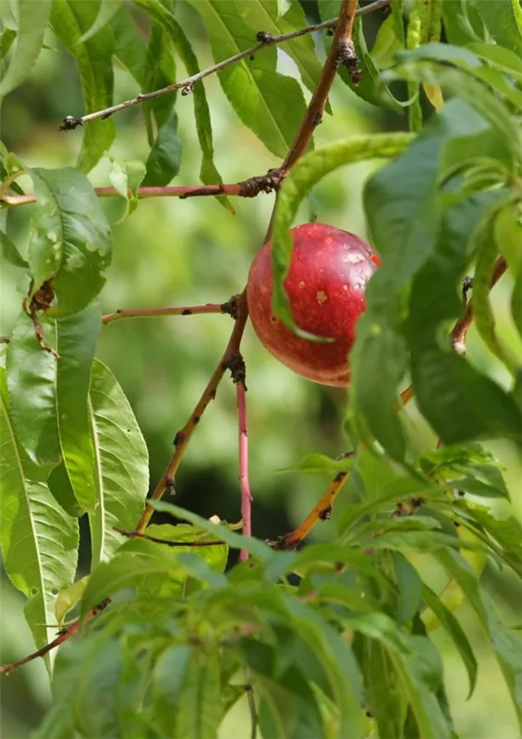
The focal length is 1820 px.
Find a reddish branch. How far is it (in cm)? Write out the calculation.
Pixel: (243, 465)
Opposite edges: (241, 381), (247, 557)
Apparent size = sqrt((247 - 241)^2 + (557 - 381)^2) = 176 px
Real size ≈ 6.9 cm
Distance = focal length * real size / apparent size = 1820 * 6.9 / 176 = 71.4 cm
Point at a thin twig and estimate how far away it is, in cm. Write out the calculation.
Pixel: (200, 411)
Opposite edges: (140, 531), (244, 293)
Apparent size = sqrt((244 - 140)^2 + (531 - 293)^2) = 260 px
Real size ≈ 10.6 cm
Distance = focal length * real size / apparent size = 1820 * 10.6 / 260 = 74.2 cm
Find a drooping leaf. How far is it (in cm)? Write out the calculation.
Pixel: (115, 464)
Opposite edges: (107, 368), (113, 552)
Apparent size = sqrt((113 - 107)^2 + (552 - 368)^2) = 184 px
Real size ≈ 7.7 cm
Distance = focal length * real size / apparent size = 1820 * 7.7 / 184 = 76.2 cm
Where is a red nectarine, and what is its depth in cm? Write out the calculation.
Pixel: (315, 301)
Opposite edges: (302, 375), (326, 225)
Apparent size = sqrt((326 - 302)^2 + (375 - 225)^2) = 152 px
Real size ≈ 6.1 cm
Distance = focal length * real size / apparent size = 1820 * 6.1 / 152 = 73.0 cm
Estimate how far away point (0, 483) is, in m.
0.76
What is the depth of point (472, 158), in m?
0.53
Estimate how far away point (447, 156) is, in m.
0.52
